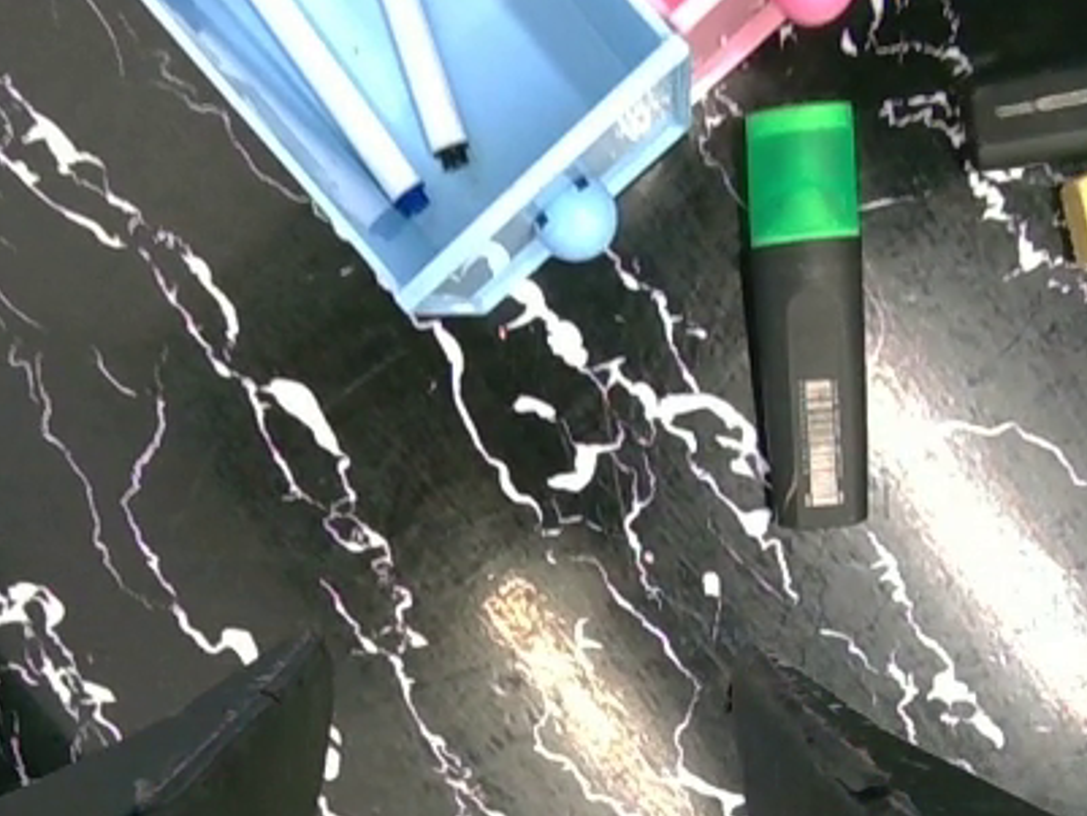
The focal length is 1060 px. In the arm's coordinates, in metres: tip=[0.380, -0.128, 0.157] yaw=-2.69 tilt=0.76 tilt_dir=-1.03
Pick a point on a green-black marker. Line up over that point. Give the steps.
Green-black marker: pixel (806, 315)
Going straight down, the gripper lands at: (583, 541)
Error right in the picture: about 0.056 m
Error up in the picture: about 0.060 m
Picture right, in the arm's axes = (cos(yaw), sin(yaw)) = (cos(-2.69), sin(-2.69)) = (-0.900, -0.436)
Picture up, in the arm's axes = (-sin(yaw), cos(yaw)) = (0.436, -0.900)
Move = error right * picture right + error up * picture up = 0.056 * (-0.900, -0.436) + 0.060 * (0.436, -0.900) = (-0.024, -0.078) m
New position = tip + move = (0.380, -0.128) + (-0.024, -0.078) = (0.356, -0.206) m
Distance to move = sqrt((-0.024)^2 + (-0.078)^2) = 0.082 m
Lined up before moving (within 0.02 m)? 0.082 >= 0.02, so no
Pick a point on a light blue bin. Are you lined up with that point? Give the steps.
Light blue bin: pixel (584, 139)
Going straight down, the gripper lands at: (583, 541)
Error right in the picture: about 0.003 m
Error up in the picture: about 0.088 m
Picture right, in the arm's axes = (cos(yaw), sin(yaw)) = (cos(-2.69), sin(-2.69)) = (-0.900, -0.436)
Picture up, in the arm's axes = (-sin(yaw), cos(yaw)) = (0.436, -0.900)
Move = error right * picture right + error up * picture up = 0.003 * (-0.900, -0.436) + 0.088 * (0.436, -0.900) = (0.036, -0.081) m
New position = tip + move = (0.380, -0.128) + (0.036, -0.081) = (0.416, -0.209) m
Distance to move = sqrt(0.036^2 + (-0.081)^2) = 0.089 m
Lined up (within 0.02 m)? 0.089 >= 0.02, so no
